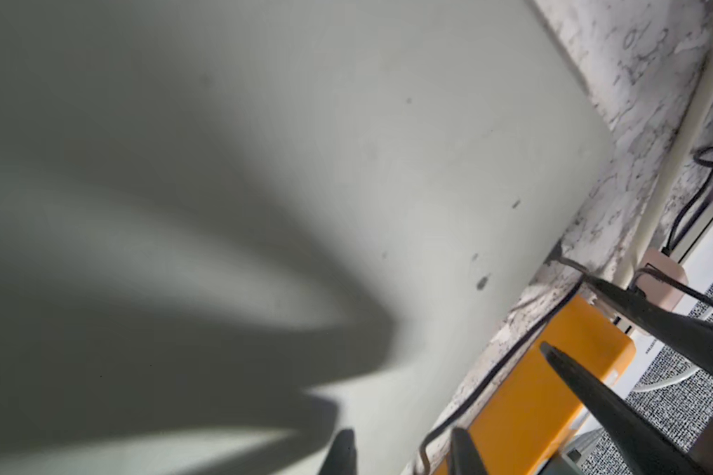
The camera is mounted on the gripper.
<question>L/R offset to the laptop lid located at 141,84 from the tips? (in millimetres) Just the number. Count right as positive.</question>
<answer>-22</answer>
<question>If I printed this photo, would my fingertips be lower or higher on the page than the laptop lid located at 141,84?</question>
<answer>lower</answer>
